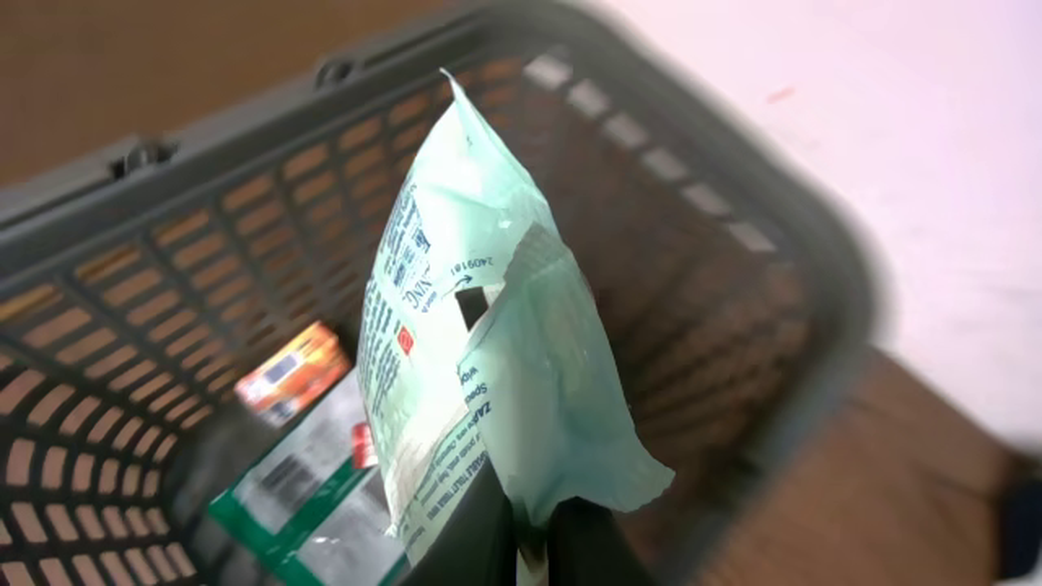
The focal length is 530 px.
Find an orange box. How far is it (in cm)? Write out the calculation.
Position in the image: (284, 384)
Endpoints: (276, 353), (313, 401)
Span in the image = √((313 - 276)² + (401 - 353)²) = 61 px
Real span ≈ 4.9 cm
Depth = focal length · real span / span in the image = 530 · 4.9 / 61 = 42.6 cm
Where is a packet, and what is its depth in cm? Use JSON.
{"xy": [302, 510], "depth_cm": 39.8}
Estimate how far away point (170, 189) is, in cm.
25.3
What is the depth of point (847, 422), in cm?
55.2
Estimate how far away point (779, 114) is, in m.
0.53
